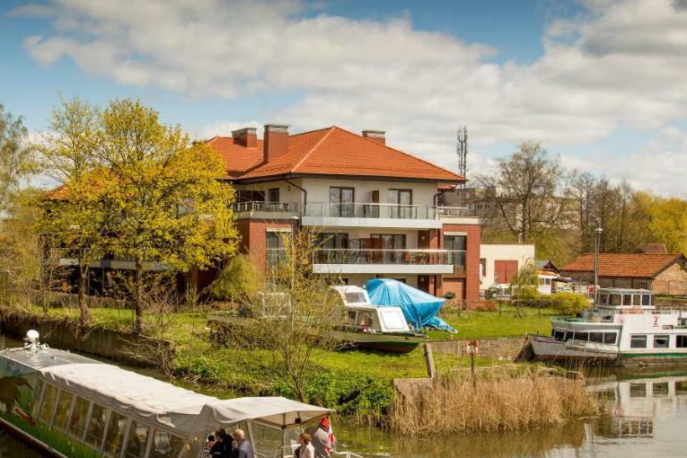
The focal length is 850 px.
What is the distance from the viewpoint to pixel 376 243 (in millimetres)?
51698

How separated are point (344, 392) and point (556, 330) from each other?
19.9 m

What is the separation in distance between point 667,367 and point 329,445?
33.2 metres

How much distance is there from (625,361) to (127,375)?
1191 inches

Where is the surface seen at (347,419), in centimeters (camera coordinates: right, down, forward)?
(13, 587, 2596)

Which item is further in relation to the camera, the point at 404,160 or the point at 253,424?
the point at 404,160

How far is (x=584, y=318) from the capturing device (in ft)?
149

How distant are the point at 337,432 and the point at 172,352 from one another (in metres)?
11.0

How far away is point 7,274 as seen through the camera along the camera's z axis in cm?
4188

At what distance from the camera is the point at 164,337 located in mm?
34978

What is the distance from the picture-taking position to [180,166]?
39.7 metres

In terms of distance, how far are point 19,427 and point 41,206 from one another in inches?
896

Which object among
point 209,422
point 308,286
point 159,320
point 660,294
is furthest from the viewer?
point 660,294

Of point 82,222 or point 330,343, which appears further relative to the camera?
point 82,222

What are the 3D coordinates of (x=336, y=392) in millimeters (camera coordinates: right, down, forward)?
(-233, 5185, 26706)

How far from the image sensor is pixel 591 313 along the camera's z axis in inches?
1773

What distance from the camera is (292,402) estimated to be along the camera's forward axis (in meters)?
16.1

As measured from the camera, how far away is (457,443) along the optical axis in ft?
78.2

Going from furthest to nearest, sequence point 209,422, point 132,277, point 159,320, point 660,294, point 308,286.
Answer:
point 660,294
point 132,277
point 159,320
point 308,286
point 209,422

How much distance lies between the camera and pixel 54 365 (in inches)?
886

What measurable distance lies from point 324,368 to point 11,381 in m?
10.3

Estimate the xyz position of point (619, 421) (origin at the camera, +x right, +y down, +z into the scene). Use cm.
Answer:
(917, 646, 2897)

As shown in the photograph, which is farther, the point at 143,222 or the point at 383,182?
the point at 383,182
